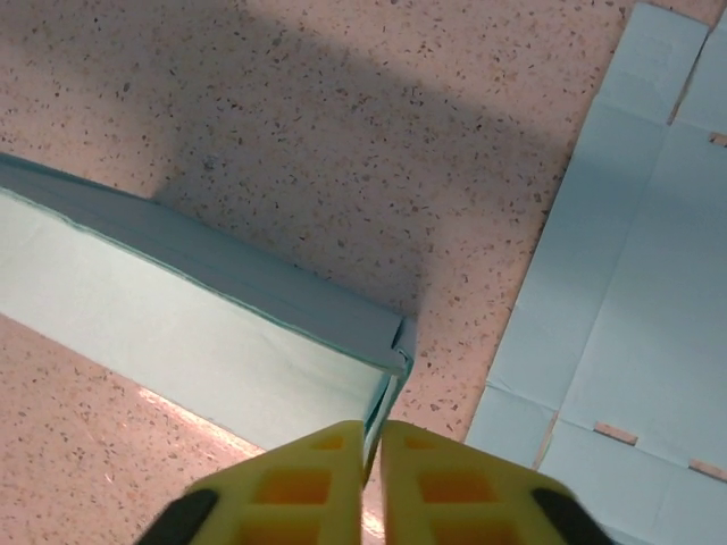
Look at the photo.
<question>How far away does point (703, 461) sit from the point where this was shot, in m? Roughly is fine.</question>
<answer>0.20 m</answer>
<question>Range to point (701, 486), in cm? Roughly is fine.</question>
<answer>20 cm</answer>
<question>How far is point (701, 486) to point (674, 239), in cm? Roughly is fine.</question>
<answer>12 cm</answer>
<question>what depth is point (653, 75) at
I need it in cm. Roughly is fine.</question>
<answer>21 cm</answer>
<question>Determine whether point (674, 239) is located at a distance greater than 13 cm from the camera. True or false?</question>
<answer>true</answer>
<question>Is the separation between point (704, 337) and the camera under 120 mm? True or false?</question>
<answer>false</answer>
